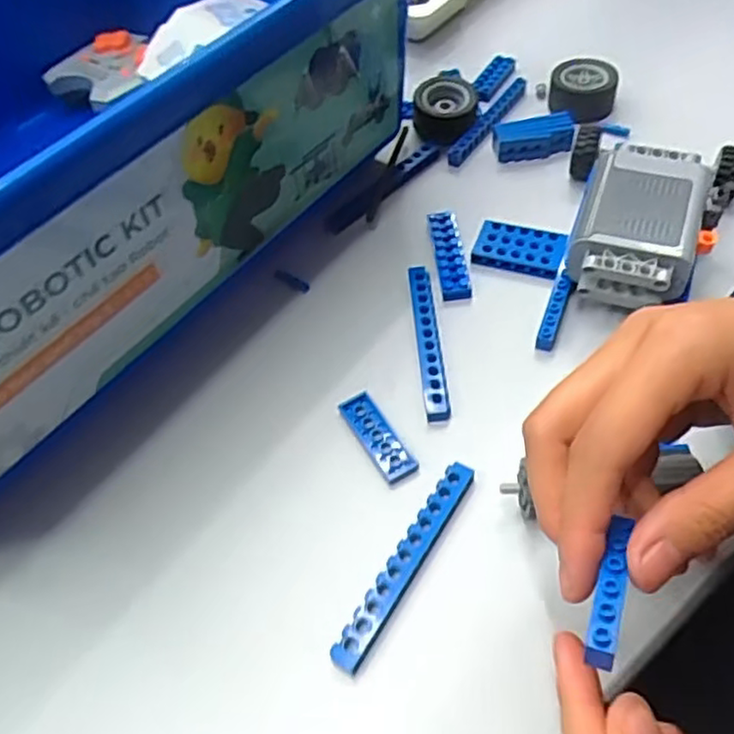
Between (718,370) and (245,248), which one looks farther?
(245,248)

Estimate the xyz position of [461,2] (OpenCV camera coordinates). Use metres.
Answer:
(0.077, -0.297, 0.538)

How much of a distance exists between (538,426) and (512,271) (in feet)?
0.52

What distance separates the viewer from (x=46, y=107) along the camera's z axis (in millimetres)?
454

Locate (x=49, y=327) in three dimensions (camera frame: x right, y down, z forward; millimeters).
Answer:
(-128, -16, 267)

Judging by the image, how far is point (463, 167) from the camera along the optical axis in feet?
1.38

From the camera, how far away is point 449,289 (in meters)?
0.35

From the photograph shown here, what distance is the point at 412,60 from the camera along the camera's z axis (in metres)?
0.52

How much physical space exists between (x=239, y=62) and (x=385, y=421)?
0.16 m

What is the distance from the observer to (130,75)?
0.42 meters

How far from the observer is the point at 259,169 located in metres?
0.32

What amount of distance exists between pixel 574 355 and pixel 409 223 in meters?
0.13

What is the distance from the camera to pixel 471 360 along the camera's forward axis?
1.089 feet

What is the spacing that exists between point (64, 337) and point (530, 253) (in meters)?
0.24

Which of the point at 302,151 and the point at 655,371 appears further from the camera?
the point at 302,151

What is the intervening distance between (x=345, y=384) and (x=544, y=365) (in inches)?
3.87

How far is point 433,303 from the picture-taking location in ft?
1.15

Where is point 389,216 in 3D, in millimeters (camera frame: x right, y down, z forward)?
(14, -91, 398)

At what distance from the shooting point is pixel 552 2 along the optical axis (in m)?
0.59

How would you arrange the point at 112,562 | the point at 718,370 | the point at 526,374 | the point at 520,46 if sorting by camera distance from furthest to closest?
the point at 520,46 > the point at 526,374 > the point at 112,562 > the point at 718,370

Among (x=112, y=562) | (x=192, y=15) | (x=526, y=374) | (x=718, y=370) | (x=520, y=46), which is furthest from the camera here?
(x=520, y=46)

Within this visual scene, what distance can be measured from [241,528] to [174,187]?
0.509ft
